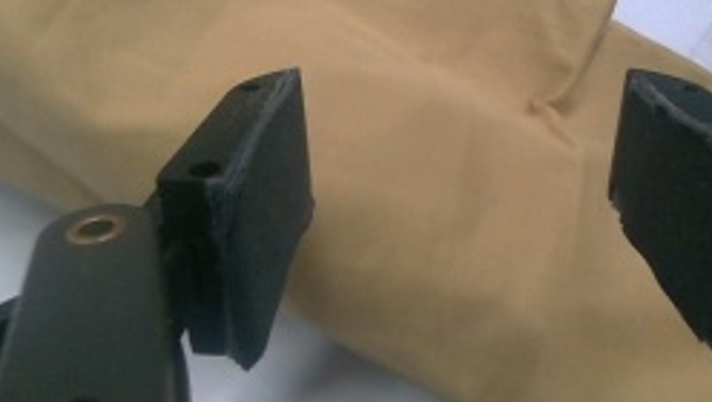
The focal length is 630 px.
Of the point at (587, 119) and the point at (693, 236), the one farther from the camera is the point at (587, 119).
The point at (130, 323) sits 65 mm from the camera.
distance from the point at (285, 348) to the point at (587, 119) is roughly 123 mm
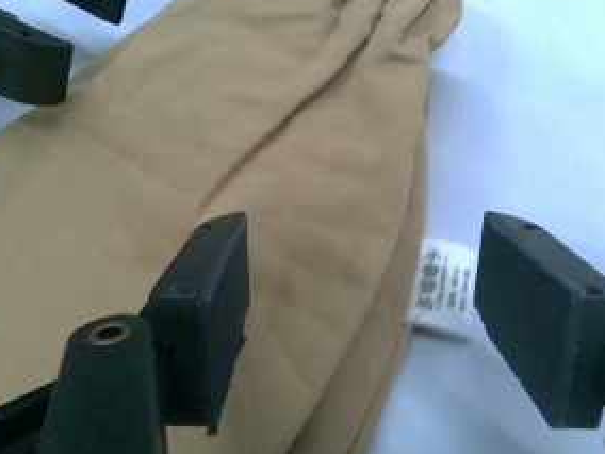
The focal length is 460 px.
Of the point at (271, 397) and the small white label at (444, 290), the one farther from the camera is the small white label at (444, 290).
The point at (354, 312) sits 108 mm from the camera.
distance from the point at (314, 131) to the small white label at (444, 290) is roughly 70 mm
